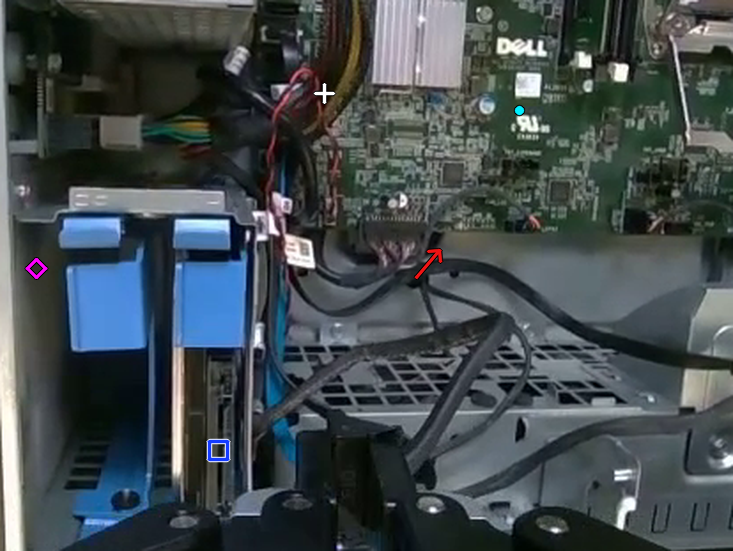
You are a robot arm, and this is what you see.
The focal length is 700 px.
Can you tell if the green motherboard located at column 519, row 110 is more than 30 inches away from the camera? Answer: no
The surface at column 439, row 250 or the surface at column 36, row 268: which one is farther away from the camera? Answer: the surface at column 439, row 250
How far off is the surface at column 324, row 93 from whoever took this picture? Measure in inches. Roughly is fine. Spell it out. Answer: eleven inches
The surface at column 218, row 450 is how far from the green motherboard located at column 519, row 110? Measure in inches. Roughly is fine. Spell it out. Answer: nine inches
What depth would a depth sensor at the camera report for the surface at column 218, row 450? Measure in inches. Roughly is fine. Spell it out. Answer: nine inches
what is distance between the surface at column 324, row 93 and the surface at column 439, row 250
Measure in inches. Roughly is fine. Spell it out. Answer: five inches
